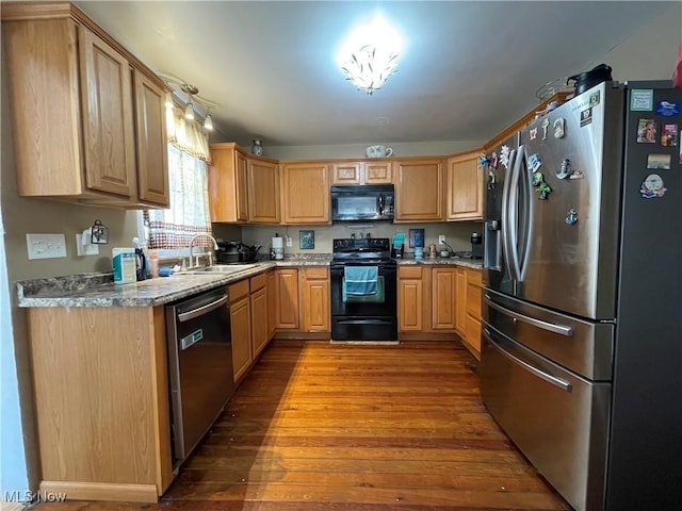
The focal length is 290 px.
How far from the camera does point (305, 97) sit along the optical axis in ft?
8.46

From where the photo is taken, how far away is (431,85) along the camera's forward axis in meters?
2.41

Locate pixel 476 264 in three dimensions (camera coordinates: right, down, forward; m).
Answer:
(1.31, 0.09, 2.83)

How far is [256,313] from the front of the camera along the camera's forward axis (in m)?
2.66

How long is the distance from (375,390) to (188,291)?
5.15ft

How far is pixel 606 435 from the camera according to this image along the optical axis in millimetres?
1143

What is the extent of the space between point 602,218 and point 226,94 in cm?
273

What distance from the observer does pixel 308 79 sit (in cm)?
228

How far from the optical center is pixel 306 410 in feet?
6.59

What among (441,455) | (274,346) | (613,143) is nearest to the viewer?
(613,143)

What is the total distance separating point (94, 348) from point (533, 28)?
9.50 ft

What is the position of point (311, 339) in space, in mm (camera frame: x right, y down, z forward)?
(-347, 989, 3457)

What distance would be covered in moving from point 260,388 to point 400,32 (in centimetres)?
266

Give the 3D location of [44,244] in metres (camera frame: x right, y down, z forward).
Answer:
(-1.42, -0.05, 1.40)

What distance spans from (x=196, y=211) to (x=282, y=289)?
1.22 metres

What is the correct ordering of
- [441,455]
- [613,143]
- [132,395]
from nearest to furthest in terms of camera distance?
[613,143], [132,395], [441,455]

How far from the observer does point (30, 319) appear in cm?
130

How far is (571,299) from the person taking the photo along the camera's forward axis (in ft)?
3.98

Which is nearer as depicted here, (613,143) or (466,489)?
(613,143)

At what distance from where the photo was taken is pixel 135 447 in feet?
4.26

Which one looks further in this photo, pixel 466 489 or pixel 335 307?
pixel 335 307

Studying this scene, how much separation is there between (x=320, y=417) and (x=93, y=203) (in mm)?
1868

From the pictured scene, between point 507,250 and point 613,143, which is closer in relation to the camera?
point 613,143
